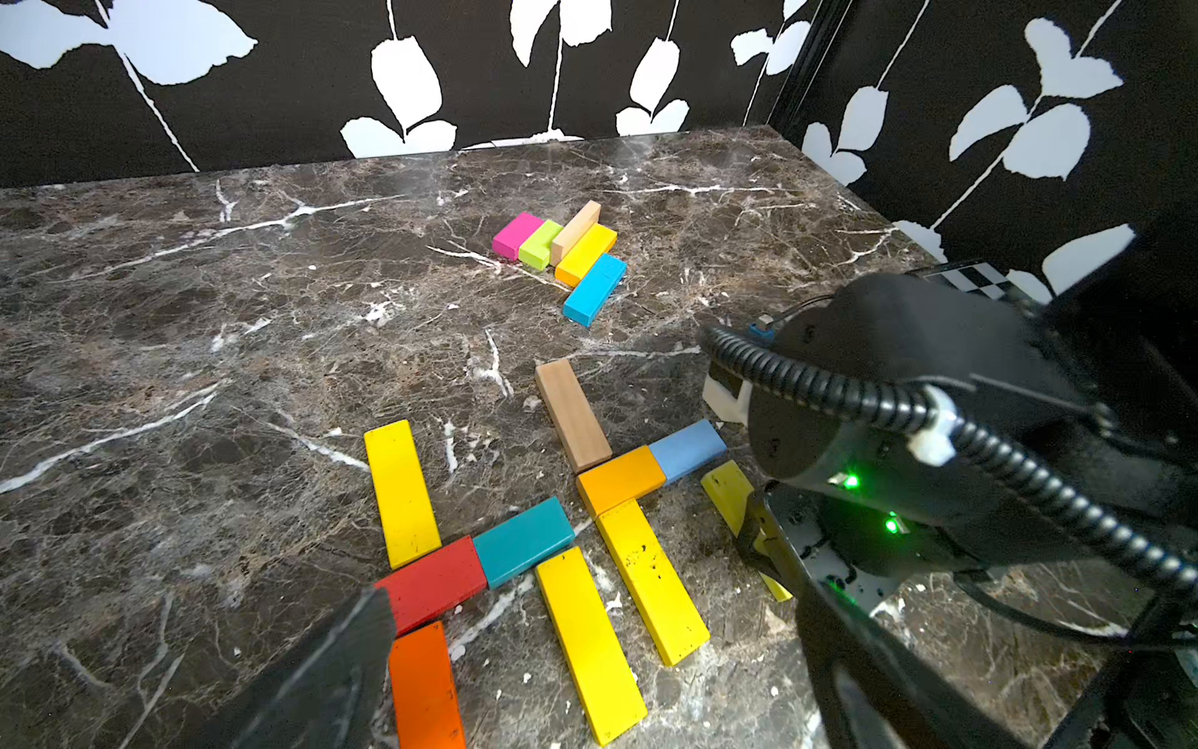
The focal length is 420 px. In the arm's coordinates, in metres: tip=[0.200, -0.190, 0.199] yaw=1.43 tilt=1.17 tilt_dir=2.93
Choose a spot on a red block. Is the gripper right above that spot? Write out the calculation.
Red block: pixel (434, 584)
Going straight down, the gripper lands at: (532, 683)
Error right in the picture ≈ -0.062 m
Error up in the picture ≈ 0.042 m
Picture right, in the arm's axes = (cos(yaw), sin(yaw)) = (cos(1.43), sin(1.43)) = (0.140, 0.990)
Picture up, in the arm's axes = (-sin(yaw), cos(yaw)) = (-0.990, 0.140)
Move = error right × picture right + error up × picture up = -0.062 × (0.140, 0.990) + 0.042 × (-0.990, 0.140) = (-0.050, -0.055) m
New position = tip + move = (0.200, -0.190) + (-0.050, -0.055) = (0.150, -0.245) m
Length of the move = √((-0.050)² + (-0.055)²) = 0.074 m
Lined up (within 0.02 m)? 0.074 ≥ 0.02, so no
